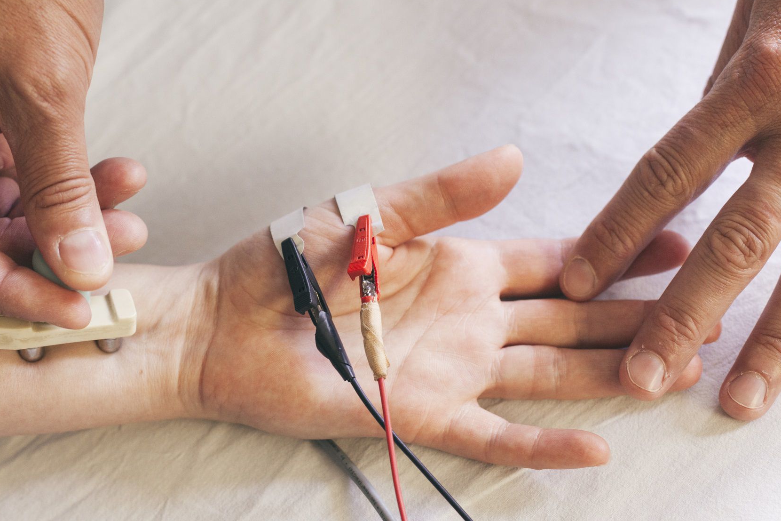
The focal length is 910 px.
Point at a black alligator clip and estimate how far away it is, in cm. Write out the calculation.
Pixel: (314, 308)
Opposite edges: (283, 239), (348, 380)
Size in pixels = √((348 - 283)² + (380 - 239)²) = 155 px
Physical size ≈ 5.3 cm
Depth = focal length · physical size / size in pixels = 910 · 5.3 / 155 = 31.1 cm
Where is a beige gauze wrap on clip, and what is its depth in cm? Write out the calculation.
Pixel: (373, 338)
Opposite edges: (367, 301), (379, 377)
Size in pixels = √((379 - 367)² + (377 - 301)²) = 77 px
Physical size ≈ 2.5 cm
Depth = focal length · physical size / size in pixels = 910 · 2.5 / 77 = 29.5 cm
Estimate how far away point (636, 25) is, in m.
0.454
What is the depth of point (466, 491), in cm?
31.3
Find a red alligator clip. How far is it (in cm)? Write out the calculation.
Pixel: (365, 260)
Opposite edges: (363, 216), (368, 300)
Size in pixels = √((368 - 363)² + (300 - 216)²) = 84 px
Physical size ≈ 2.9 cm
Depth = focal length · physical size / size in pixels = 910 · 2.9 / 84 = 31.4 cm
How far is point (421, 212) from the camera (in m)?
0.340
